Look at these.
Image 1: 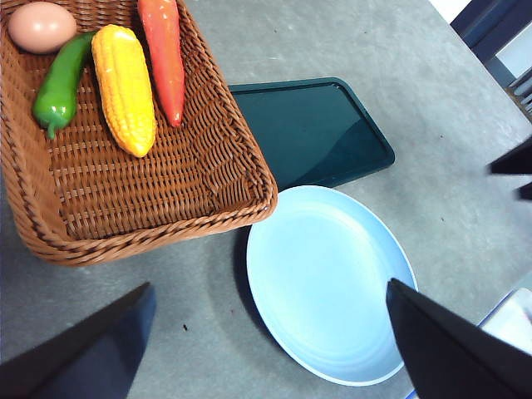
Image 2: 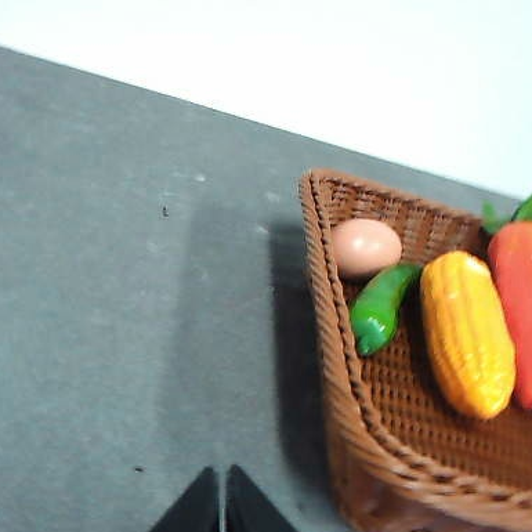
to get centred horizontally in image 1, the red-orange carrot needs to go right.
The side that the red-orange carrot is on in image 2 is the right.
